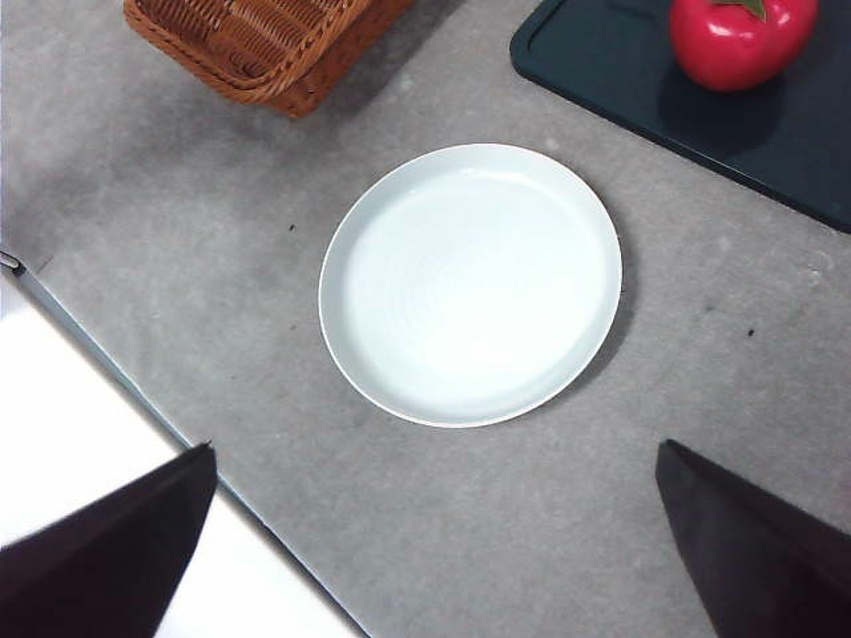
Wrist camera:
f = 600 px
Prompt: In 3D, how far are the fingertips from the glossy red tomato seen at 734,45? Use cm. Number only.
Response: 31.8

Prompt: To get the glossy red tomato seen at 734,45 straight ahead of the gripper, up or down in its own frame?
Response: up

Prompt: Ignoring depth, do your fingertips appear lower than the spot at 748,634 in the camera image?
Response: no

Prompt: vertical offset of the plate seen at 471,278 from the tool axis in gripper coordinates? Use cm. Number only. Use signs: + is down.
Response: 4.1

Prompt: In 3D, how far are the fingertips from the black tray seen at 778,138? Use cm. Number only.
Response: 33.4

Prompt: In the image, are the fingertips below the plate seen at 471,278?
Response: yes

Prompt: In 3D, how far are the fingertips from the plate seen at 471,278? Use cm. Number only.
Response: 25.9

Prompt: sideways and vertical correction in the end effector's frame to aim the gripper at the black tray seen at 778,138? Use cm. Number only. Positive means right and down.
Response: [20.1, -4.2]

